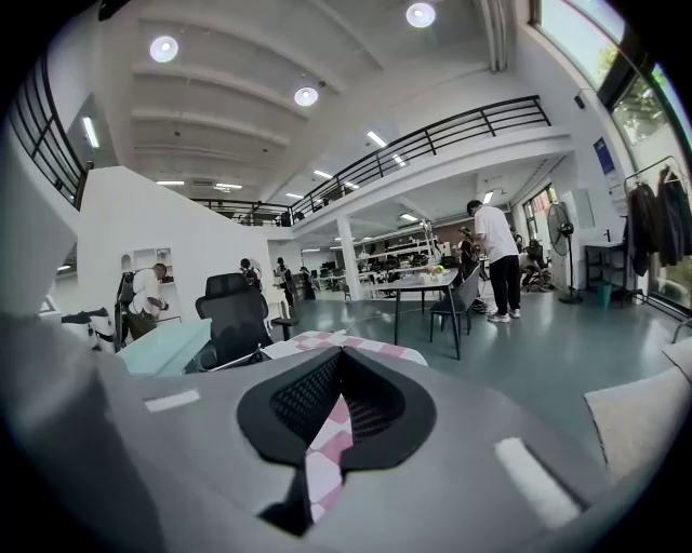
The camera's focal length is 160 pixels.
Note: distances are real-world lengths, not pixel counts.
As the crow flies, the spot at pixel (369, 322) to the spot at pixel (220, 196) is 903 centimetres.
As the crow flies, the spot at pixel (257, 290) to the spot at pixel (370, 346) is 112 centimetres.
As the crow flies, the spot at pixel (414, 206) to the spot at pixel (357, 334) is 407 centimetres.
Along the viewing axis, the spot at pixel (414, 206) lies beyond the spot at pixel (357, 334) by 213 centimetres.
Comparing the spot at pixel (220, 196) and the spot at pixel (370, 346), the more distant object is the spot at pixel (220, 196).
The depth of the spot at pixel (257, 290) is 130 centimetres.
